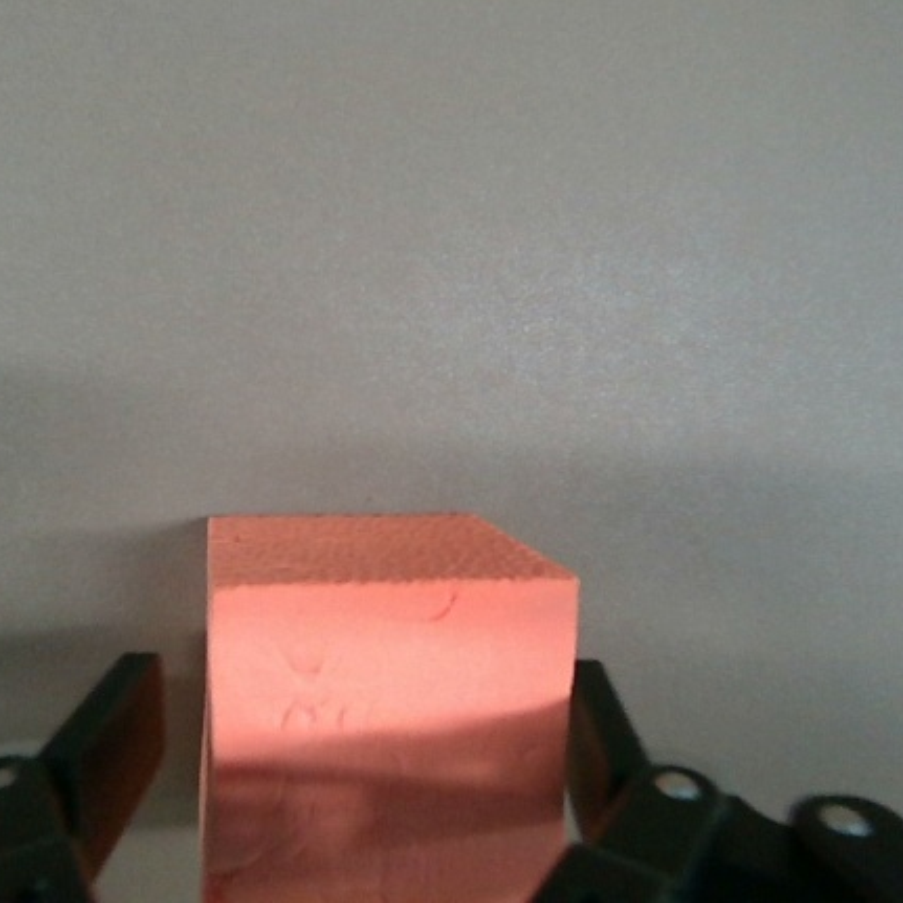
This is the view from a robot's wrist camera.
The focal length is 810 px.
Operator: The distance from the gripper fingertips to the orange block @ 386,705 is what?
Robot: 4.7 cm
